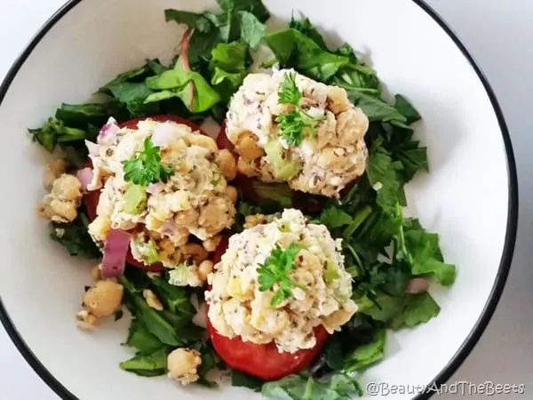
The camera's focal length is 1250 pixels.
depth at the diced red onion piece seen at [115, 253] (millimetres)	434
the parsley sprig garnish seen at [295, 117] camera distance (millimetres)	414
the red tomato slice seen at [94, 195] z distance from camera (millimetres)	443
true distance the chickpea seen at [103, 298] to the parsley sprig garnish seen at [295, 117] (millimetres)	92
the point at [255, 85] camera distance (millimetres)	428
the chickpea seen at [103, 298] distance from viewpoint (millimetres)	434
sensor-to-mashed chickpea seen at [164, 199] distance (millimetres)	415
